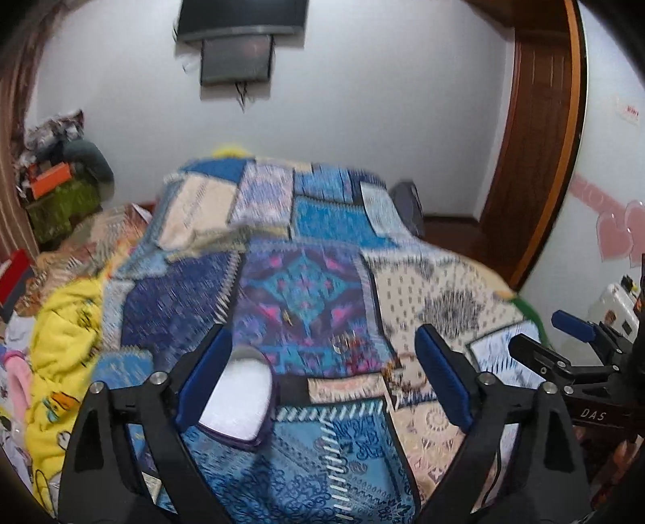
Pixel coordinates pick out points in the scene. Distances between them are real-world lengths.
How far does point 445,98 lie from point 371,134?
2.190 ft

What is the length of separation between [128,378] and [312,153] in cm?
148.3

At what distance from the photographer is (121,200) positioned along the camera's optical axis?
125.4 centimetres

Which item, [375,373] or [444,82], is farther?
[444,82]

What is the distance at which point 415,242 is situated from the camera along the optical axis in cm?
63.9

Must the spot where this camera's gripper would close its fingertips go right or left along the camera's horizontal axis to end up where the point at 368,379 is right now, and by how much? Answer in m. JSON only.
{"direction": "right", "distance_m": 0.050}

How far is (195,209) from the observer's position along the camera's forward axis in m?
0.588

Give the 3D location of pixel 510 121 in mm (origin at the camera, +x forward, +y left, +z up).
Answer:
(1375, -1551, 1150)

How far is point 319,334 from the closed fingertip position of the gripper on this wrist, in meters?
0.183

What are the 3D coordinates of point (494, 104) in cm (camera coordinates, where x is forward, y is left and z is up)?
(139.3, -143.6, 130.5)

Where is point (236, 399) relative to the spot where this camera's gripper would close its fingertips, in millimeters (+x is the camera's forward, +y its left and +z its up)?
(54, 77, -89)

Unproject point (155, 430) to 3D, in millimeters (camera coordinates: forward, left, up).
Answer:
(44, 46, -47)

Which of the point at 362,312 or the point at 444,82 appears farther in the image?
the point at 444,82

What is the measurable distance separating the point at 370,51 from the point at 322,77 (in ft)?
1.185

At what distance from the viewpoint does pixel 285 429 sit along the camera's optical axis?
0.187 metres

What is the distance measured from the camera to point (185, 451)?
0.041 m

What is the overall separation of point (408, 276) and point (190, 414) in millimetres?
387

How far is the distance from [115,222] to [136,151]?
720 millimetres

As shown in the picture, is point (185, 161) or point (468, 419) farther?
point (185, 161)

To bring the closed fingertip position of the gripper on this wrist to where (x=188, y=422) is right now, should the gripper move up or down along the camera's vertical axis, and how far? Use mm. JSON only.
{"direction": "down", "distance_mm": 20}

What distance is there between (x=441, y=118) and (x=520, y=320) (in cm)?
170.5

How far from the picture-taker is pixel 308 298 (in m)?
0.337

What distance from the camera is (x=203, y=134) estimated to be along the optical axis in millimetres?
1209

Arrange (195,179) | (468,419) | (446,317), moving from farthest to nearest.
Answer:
(195,179) > (446,317) > (468,419)

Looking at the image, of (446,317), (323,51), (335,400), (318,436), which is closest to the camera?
(318,436)

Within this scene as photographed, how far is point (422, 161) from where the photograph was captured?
162.6cm

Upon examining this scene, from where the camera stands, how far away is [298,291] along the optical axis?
0.344 metres
